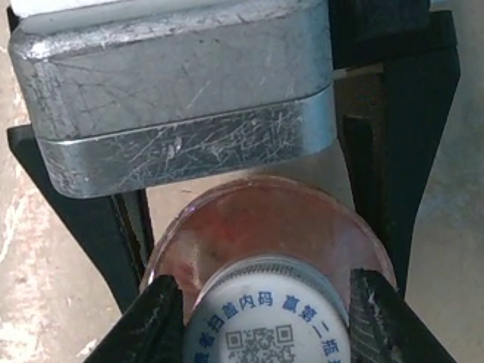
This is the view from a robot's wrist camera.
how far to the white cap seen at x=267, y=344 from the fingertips 8 millimetres
